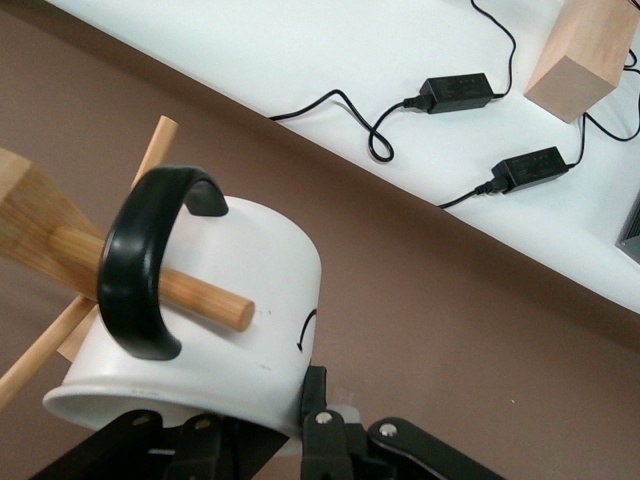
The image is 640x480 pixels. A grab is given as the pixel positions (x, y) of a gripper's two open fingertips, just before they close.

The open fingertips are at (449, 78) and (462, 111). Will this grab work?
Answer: Yes

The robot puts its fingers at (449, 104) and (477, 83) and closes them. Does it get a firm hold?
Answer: No

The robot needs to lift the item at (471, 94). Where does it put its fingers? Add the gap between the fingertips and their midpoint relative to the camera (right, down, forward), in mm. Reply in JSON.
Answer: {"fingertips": [[446, 72], [466, 117]], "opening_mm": 88, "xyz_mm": [212, -238, 612]}

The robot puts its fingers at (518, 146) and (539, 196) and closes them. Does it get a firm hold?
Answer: Yes

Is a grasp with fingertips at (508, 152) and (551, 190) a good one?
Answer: Yes

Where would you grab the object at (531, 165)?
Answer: [[519, 153], [540, 190]]

